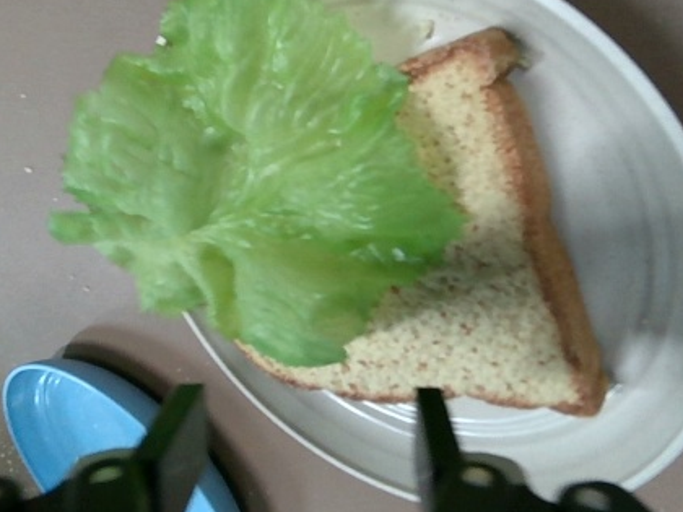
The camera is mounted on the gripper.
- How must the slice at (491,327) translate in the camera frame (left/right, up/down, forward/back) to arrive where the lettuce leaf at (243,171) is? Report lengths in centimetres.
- left: 7.1 cm, then up: 4.6 cm, then back: 1.5 cm
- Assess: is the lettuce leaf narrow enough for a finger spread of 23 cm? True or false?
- true
